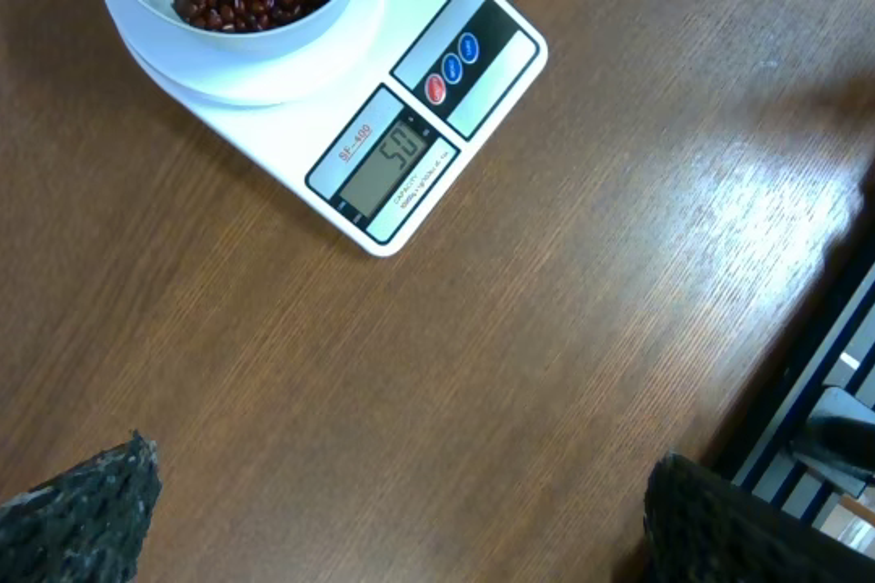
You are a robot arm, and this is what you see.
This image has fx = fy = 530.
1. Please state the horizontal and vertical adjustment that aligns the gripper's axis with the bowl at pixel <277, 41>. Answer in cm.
left 5.8, up 7.0
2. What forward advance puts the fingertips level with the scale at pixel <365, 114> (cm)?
22.0
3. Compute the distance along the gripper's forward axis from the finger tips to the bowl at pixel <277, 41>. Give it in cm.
18.4
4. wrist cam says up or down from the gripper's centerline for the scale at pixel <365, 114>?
up
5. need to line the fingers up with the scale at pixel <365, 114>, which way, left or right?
left
